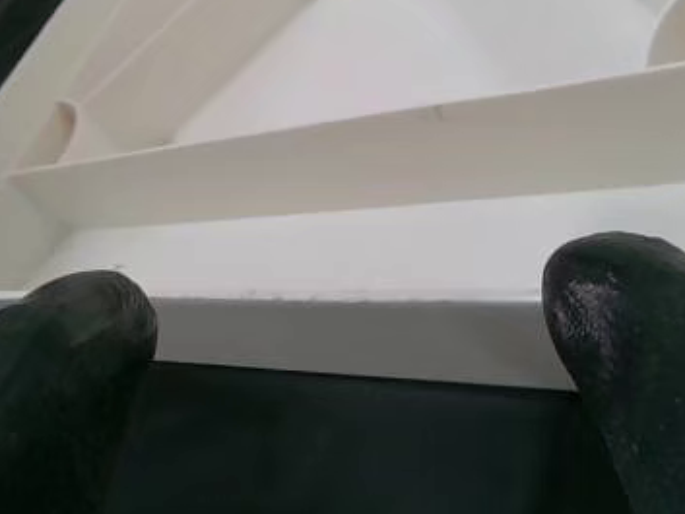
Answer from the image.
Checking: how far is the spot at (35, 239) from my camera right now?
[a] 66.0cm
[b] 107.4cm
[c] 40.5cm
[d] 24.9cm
[d]
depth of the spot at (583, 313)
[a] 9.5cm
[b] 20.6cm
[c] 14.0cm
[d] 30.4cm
[a]
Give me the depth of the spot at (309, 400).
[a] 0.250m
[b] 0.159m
[b]
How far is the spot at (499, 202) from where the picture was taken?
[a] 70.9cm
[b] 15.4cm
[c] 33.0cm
[b]
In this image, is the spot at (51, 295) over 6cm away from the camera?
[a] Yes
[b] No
[a]
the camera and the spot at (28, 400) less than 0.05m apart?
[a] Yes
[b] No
[b]
